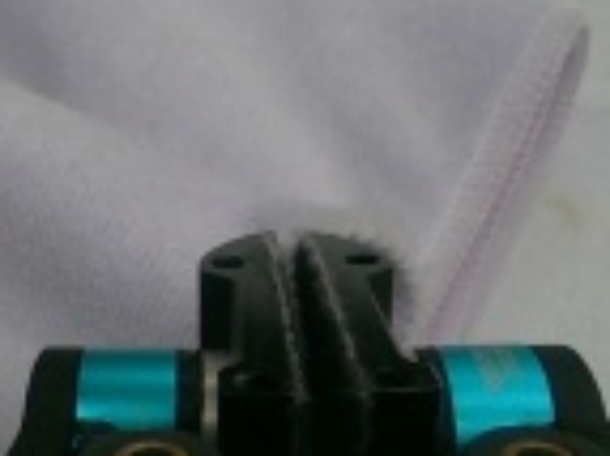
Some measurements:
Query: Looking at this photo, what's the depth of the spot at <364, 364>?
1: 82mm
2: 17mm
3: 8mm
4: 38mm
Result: 1
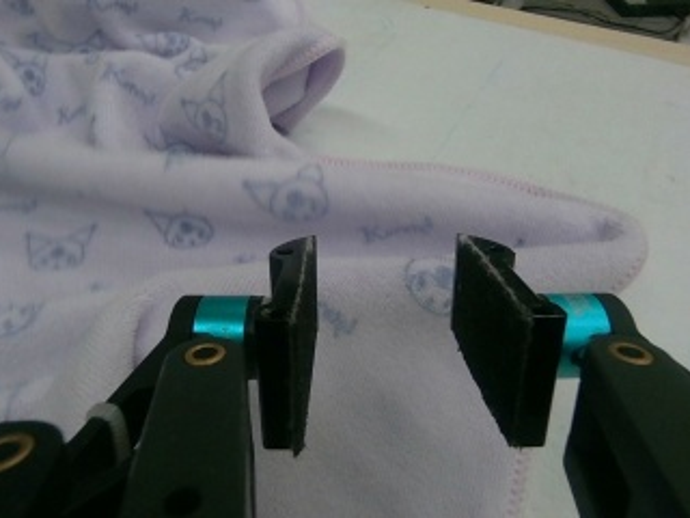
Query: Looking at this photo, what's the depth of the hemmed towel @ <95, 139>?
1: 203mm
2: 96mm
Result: 1
